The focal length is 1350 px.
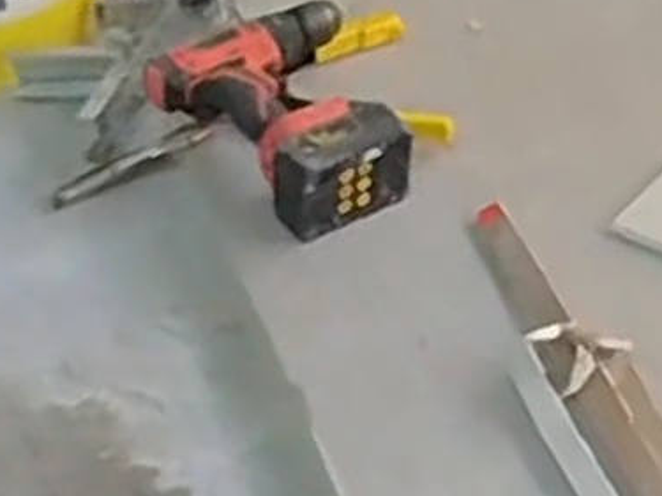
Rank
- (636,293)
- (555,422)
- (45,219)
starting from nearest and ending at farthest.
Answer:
(555,422) → (636,293) → (45,219)

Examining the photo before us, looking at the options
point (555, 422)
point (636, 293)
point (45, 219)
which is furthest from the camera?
point (45, 219)

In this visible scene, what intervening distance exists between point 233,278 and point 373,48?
344 mm

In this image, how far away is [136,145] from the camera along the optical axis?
4.061ft

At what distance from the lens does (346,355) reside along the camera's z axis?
0.979m

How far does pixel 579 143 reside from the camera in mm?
1168

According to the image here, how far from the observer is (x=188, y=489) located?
932mm

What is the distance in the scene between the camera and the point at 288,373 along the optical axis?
0.972 m

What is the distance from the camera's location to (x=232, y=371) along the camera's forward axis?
3.341 feet

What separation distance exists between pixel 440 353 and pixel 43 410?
300 mm

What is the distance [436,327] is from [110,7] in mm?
608

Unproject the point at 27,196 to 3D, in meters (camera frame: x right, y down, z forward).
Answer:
(-0.265, -0.044, 1.194)

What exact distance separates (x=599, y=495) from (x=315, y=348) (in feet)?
0.780

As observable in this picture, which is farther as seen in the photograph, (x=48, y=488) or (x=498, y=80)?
(x=498, y=80)

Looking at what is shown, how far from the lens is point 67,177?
1.212 meters

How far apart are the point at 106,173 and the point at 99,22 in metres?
0.282

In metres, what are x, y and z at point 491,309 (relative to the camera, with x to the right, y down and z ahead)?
(0.121, 0.046, 1.010)

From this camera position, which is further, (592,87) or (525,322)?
(592,87)

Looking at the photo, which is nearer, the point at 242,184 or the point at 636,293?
the point at 636,293

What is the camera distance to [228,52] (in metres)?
1.186

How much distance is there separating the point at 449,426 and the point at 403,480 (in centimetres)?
5.9

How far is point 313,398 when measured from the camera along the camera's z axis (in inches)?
37.39

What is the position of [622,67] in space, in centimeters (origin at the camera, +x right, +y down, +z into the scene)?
(27.1, -16.7, 126.2)
